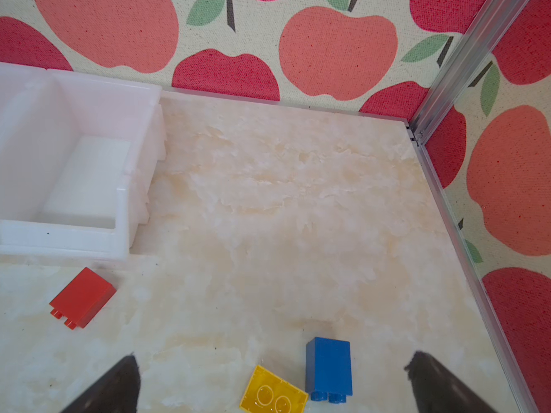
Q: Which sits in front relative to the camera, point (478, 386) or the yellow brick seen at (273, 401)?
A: The yellow brick seen at (273, 401)
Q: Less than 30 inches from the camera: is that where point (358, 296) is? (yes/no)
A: Yes
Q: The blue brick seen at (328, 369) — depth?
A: 232 millimeters
